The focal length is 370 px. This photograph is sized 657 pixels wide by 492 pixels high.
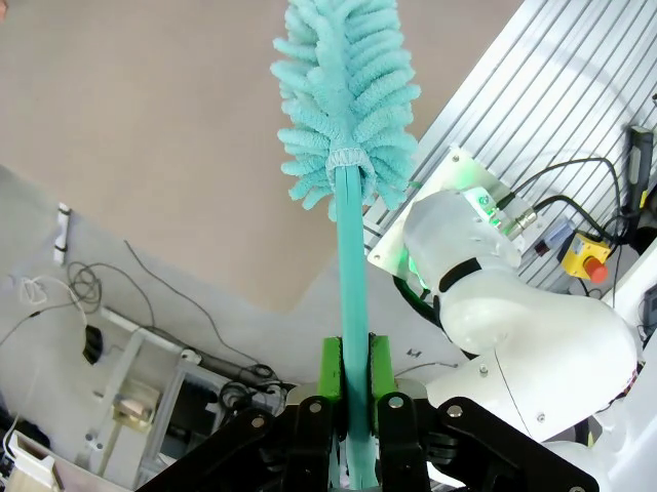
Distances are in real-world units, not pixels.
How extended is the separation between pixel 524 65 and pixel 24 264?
231.3 centimetres

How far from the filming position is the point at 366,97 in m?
0.139

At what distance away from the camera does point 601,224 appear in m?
0.591

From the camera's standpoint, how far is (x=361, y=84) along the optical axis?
0.464 feet

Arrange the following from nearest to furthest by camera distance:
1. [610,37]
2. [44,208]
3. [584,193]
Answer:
[610,37] < [584,193] < [44,208]

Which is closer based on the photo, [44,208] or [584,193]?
[584,193]

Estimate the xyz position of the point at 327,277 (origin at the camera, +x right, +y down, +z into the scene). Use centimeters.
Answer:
(-2.0, 10.7, 156.8)

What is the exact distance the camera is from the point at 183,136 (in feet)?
1.273

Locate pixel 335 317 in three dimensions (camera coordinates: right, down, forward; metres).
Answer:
(0.011, 0.297, 1.674)

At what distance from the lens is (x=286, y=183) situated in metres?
0.421

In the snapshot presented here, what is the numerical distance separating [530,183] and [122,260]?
163.6cm

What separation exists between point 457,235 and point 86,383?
263.0 centimetres

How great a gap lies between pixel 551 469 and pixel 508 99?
0.544 metres

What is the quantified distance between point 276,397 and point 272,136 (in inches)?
67.23

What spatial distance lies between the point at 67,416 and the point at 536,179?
3554mm

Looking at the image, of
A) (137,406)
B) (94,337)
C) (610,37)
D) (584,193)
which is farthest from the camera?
(137,406)

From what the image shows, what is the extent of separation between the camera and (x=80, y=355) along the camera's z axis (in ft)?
6.260

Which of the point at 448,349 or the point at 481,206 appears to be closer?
the point at 481,206

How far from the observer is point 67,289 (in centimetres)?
162.7

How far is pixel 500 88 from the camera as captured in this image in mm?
476

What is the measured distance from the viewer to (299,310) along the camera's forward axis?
165.8 cm

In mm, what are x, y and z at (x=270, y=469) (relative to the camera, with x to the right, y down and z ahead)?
(-19, 65, 97)

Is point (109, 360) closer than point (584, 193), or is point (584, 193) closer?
point (584, 193)
